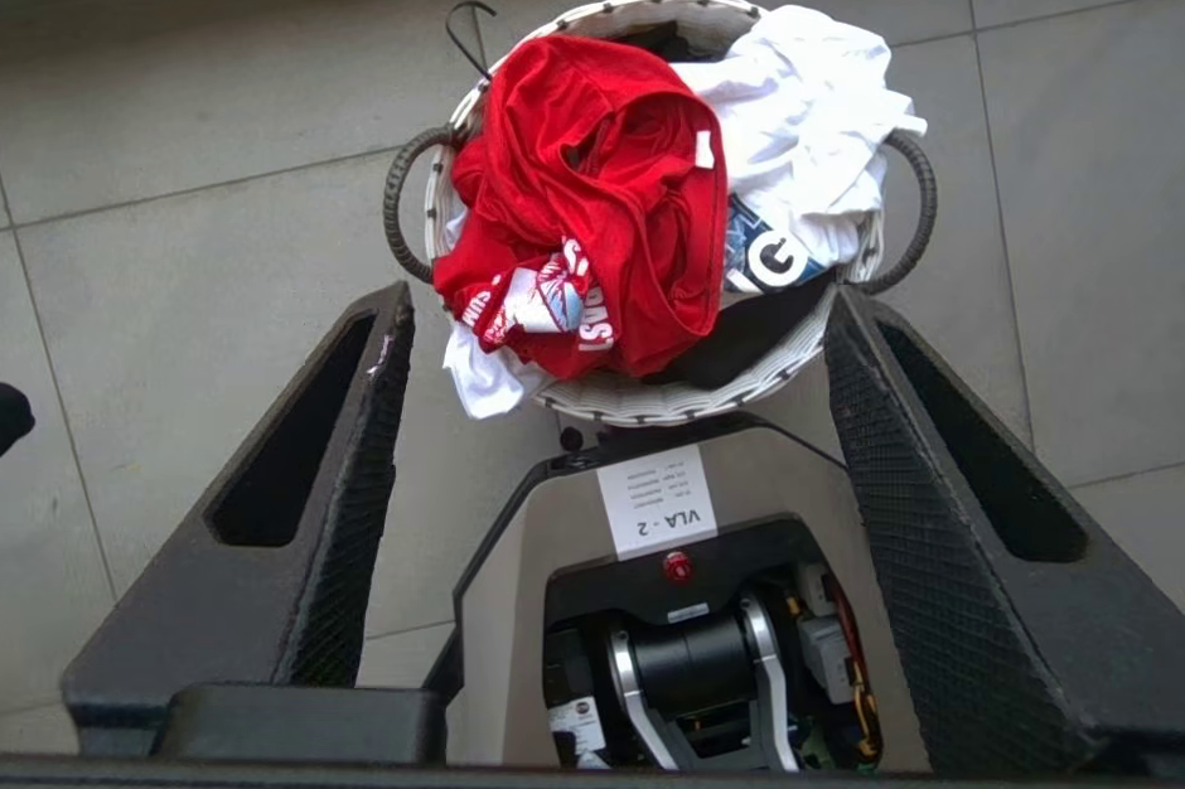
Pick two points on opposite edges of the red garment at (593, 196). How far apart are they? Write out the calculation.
Actual size ≈ 27.3 cm
Edges: (559, 377), (623, 46)
Size in the image = √((623 − 559)² + (377 − 46)²) = 337 px
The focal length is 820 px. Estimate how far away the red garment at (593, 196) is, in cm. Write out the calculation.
Distance from the camera = focal length × actual size / size in the image = 820 × 27.3 / 337 = 66.4 cm
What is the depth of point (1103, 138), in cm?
104.7
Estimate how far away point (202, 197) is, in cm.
104.7
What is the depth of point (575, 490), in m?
0.81
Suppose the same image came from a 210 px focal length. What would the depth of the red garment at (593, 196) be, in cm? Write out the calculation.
Distance from the camera = focal length × actual size / size in the image = 210 × 27.3 / 337 = 17.0 cm
